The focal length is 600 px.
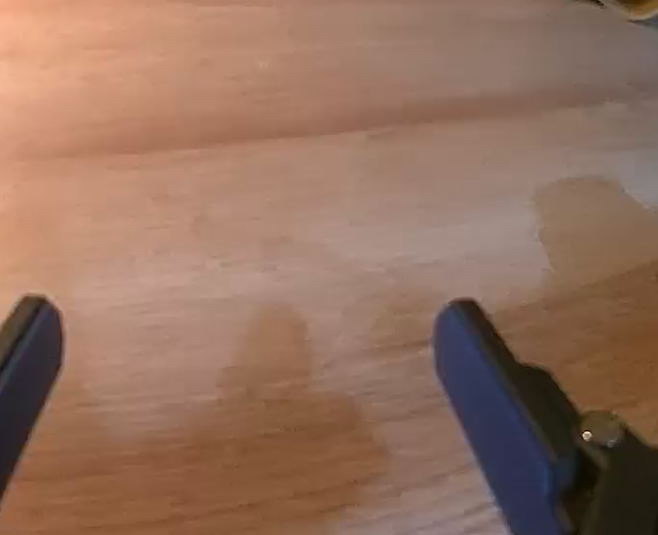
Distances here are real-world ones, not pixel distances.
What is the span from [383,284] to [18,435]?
0.425 feet

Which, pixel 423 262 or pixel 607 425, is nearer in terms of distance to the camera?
pixel 607 425

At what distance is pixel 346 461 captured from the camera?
0.516 feet

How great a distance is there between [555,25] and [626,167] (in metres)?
0.13

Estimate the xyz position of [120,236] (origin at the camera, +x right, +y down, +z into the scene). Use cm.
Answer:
(-6.9, -0.9, 18.9)

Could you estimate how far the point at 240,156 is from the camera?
0.727 ft

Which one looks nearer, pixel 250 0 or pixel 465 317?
pixel 465 317

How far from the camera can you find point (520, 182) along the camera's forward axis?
23.9 centimetres

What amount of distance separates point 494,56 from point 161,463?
0.850 ft

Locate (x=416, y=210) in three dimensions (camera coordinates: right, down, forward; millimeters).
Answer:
(33, -21, 219)

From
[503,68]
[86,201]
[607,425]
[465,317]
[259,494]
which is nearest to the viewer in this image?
[607,425]

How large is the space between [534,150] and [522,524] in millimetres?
204

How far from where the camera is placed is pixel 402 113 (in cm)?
25.4

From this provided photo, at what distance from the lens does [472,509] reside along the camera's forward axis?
15.3cm

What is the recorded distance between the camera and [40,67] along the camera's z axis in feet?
0.77

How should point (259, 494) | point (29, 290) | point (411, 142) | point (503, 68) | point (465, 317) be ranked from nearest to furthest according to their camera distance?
1. point (465, 317)
2. point (259, 494)
3. point (29, 290)
4. point (411, 142)
5. point (503, 68)

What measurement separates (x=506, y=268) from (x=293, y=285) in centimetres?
7.7

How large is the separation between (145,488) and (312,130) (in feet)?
0.51

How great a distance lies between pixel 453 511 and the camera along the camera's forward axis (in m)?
0.15

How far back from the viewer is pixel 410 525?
5.84 inches

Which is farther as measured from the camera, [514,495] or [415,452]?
[415,452]

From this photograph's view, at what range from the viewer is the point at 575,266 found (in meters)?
0.21

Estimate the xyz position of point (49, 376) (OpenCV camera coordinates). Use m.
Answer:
(-0.053, 0.023, 0.105)
